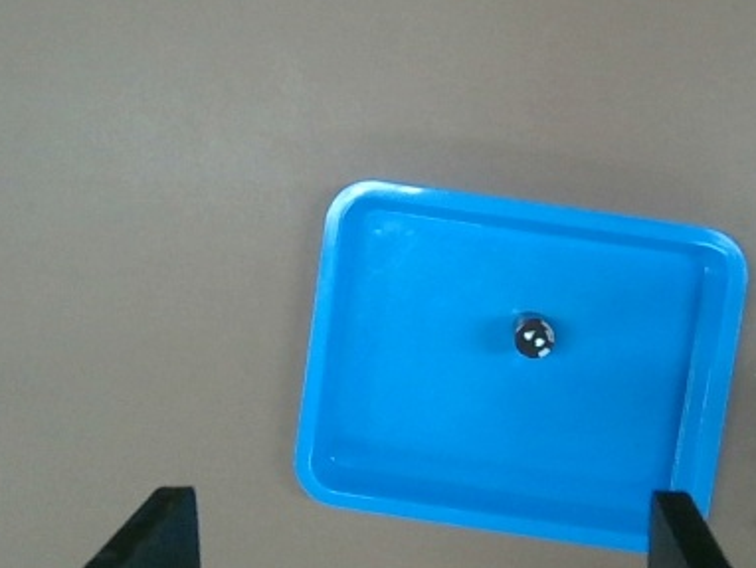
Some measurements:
Operator: Can I get the width of the blue tray @ (432, 422)? No need to be exact.
Robot: 34 centimetres.
Operator: At what distance from the camera does the blue tray @ (432, 422) appear? No need to be exact.
Robot: 64 centimetres.
